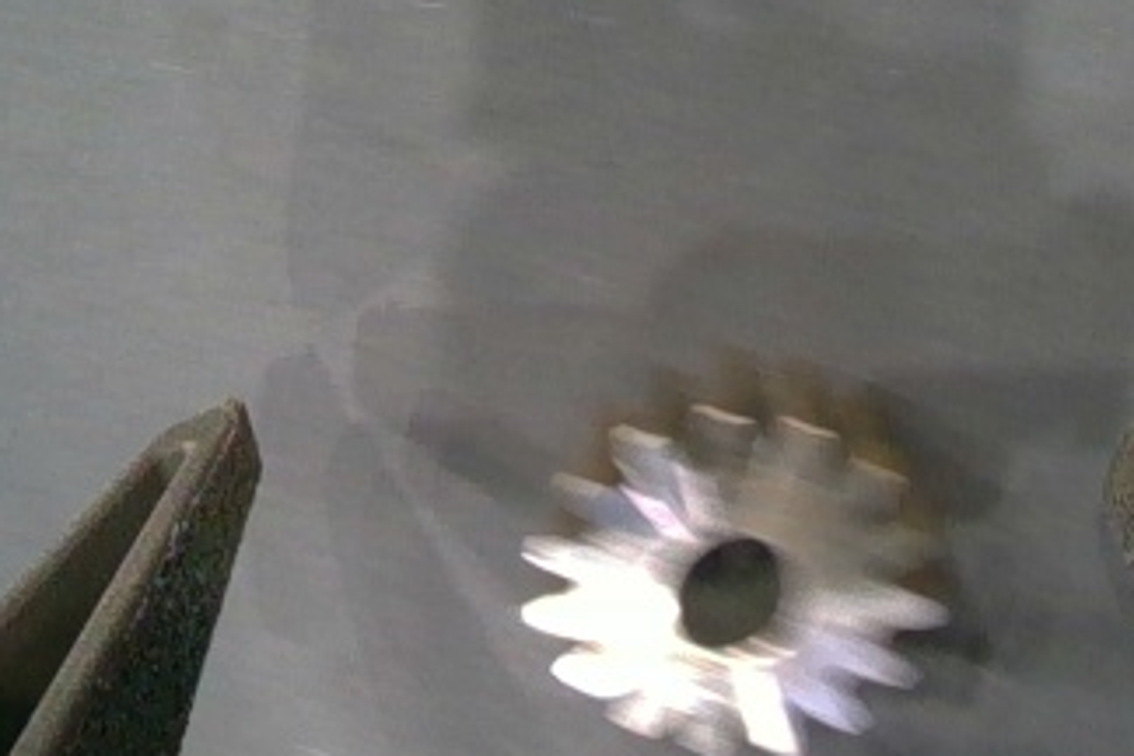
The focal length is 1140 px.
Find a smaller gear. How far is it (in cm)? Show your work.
Position in the image: (733, 589)
Opposite edges: (562, 636), (912, 525)
Span in pixels = √((912 − 562)² + (636 − 525)²) = 367 px
Actual span ≈ 4.1 cm
Distance from the camera = focal length × actual span ÷ span in pixels = 1140 × 4.1 ÷ 367 = 12.7 cm
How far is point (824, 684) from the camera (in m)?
0.129
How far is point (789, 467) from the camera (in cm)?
12.0
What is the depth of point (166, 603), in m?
0.100
